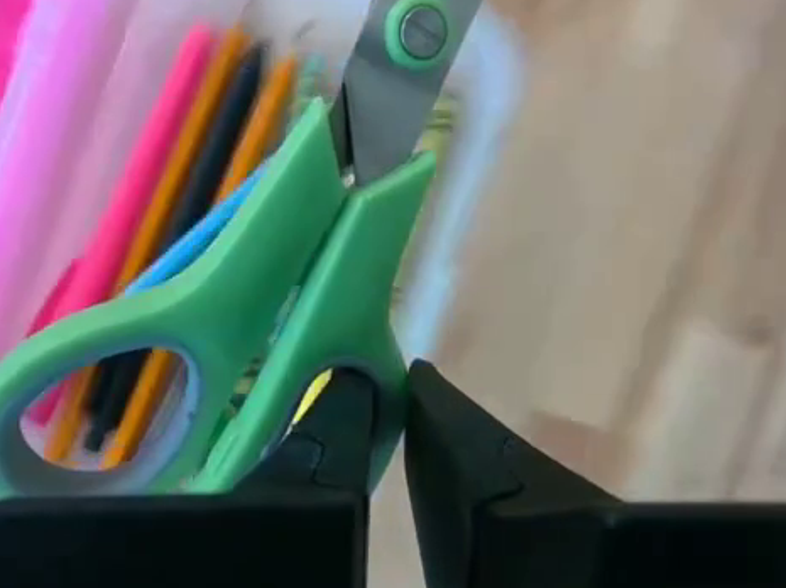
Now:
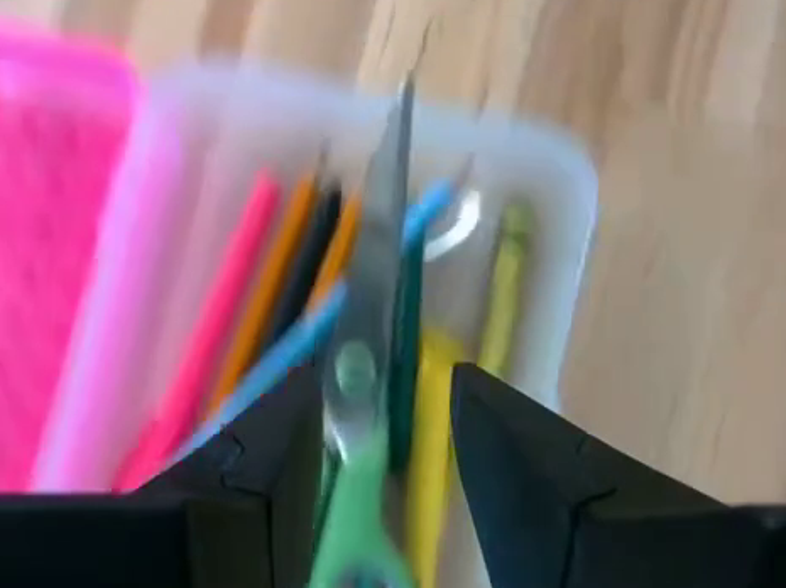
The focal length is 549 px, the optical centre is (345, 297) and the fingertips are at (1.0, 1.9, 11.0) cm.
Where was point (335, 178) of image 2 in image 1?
[256, 46]
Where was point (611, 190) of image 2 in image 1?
[528, 83]
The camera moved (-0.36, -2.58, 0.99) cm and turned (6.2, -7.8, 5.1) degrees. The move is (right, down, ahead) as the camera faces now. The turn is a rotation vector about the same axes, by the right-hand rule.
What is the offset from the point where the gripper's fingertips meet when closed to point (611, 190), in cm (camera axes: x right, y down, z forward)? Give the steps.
Same point in image 1: (528, 83)
Lens distortion: small
Without the rotation = (528, 83) rotated by (-6.2, 7.8, -5.1) degrees = (589, 121)
Disparity in y = 121 - 190 = -69 px
Pixels from centre = 121 - 297 = -176 px
Depth = (focal length × move down - pixels from centre × move ahead) / disparity = (549 × (-2.58) - (-176) × 0.99) / (-69) = (-1416.42 - (-174.24)) / (-69) = -1242.18 / (-69) = 18.0 cm
Right of the camera = (x - centre x) × depth / focal length = (611 - 345) × 18.0 / 549 = 8.7 cm
Down from the camera = (y - centre y) × depth / focal length = (190 - 297) × 18.0 / 549 = -3.5 cm
From the fingertips = (right, down, depth) - fingertips = (8.7, -3.5, 18.0) - (1.0, 1.9, 11.0) = (7.7, -5.4, 7.0) cm
Between the fingers? no
